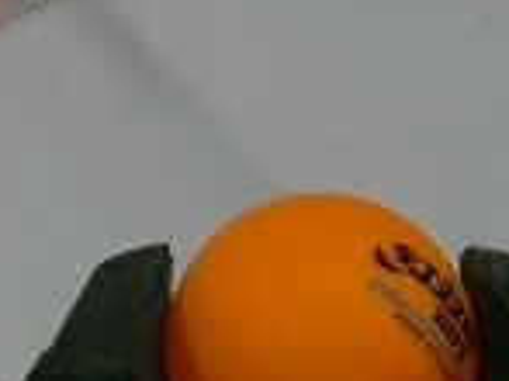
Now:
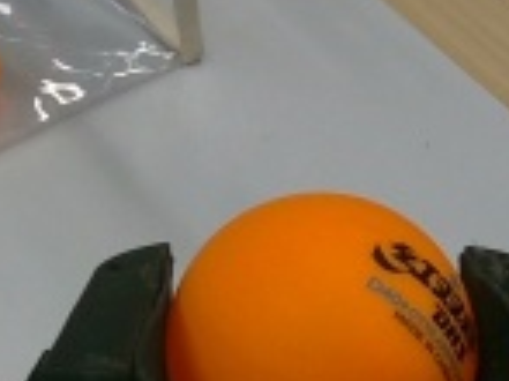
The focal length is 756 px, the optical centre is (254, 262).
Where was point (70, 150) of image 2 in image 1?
[75, 27]
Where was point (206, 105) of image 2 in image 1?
out of view
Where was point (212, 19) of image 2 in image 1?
out of view
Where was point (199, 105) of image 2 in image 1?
out of view
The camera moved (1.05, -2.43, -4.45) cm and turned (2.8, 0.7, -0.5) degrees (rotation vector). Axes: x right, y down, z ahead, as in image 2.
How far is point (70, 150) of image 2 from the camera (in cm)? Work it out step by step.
Same point in image 1: (75, 27)
Lens distortion: small
Without the rotation = (75, 27) rotated by (-2.8, -0.7, 0.5) degrees = (70, 65)
Shift in y = 65 - 150 = -85 px
Pixels from centre = 65 - 262 = -197 px
Depth = (focal length × move down - pixels from centre × move ahead) / shift = (756 × (-2.43) - (-197) × (-4.45)) / (-85) = (-1837.08 - 876.65) / (-85) = -2713.73 / (-85) = 31.9 cm
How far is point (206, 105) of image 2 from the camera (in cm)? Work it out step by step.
Same point in image 1: out of view, so can't triangulate
Depth ≈ 33.6 cm
